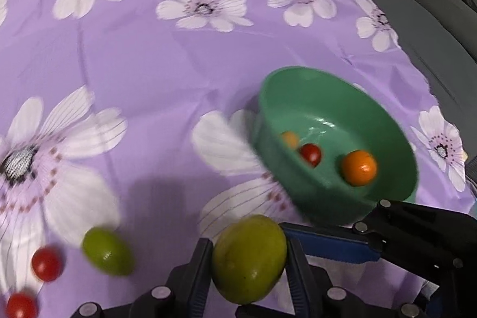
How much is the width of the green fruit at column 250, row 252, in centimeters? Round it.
Around 3 cm

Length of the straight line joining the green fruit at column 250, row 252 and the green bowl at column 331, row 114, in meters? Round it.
Around 0.29 m

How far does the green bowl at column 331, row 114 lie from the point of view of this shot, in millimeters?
Around 338 mm

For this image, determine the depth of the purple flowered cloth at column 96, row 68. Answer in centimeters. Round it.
Around 28 cm

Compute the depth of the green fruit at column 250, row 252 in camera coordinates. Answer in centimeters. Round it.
Around 10 cm

